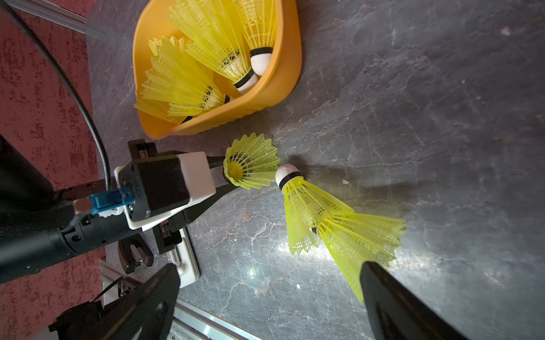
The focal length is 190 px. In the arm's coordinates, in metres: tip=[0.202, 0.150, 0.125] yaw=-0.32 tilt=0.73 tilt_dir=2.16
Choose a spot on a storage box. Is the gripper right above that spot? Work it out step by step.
Storage box: at (265, 91)
Where the gripper would land: (323, 230)
Error right in the image ≈ -0.050 m
Error up in the image ≈ 0.110 m
Image right, in the arm's axes = (cos(yaw), sin(yaw)) = (cos(-0.32), sin(-0.32)) = (0.949, -0.315)
Image up, in the arm's axes = (-sin(yaw), cos(yaw)) = (0.315, 0.949)
Move = error right · image right + error up · image up = -0.050 · (0.949, -0.315) + 0.110 · (0.315, 0.949) = (-0.013, 0.120) m
Goal = tip + move = (0.202, 0.150) + (-0.013, 0.120) = (0.189, 0.270) m
Distance to move = √((-0.013)² + 0.120²) = 0.121 m
Lined up (within 0.02 m)? 0.121 ≥ 0.02, so no
